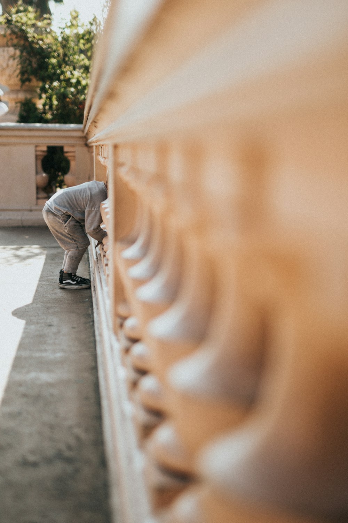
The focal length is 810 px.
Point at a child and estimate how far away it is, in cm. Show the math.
Position in the image: (76, 226)
Edges: (68, 287), (81, 184)
Apparent size = √((81 − 68)² + (287 − 184)²) = 104 px
Actual size ≈ 52.3 cm
Distance from the camera = focal length × actual size / apparent size = 810 × 52.3 / 104 = 407.3 cm
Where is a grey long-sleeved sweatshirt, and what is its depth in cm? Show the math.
Position in the image: (82, 205)
Edges: (58, 191), (106, 233)
Apparent size = √((106 − 58)² + (233 − 191)²) = 64 px
Actual size ≈ 31.0 cm
Distance from the camera = focal length × actual size / apparent size = 810 × 31.0 / 64 = 392.3 cm
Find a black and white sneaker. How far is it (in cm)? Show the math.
Position in the image: (72, 281)
Edges: (59, 278), (90, 284)
Apparent size = √((90 − 59)² + (284 − 278)²) = 32 px
Actual size ≈ 16.3 cm
Distance from the camera = focal length × actual size / apparent size = 810 × 16.3 / 32 = 412.6 cm
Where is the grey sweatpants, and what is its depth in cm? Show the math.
Position in the image: (68, 238)
Edges: (45, 206), (77, 270)
Apparent size = √((77 − 45)² + (270 − 206)²) = 72 px
Actual size ≈ 36.0 cm
Distance from the camera = focal length × actual size / apparent size = 810 × 36.0 / 72 = 405.0 cm
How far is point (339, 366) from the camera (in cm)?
180.5
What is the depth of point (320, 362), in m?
1.803
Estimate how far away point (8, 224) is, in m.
6.094
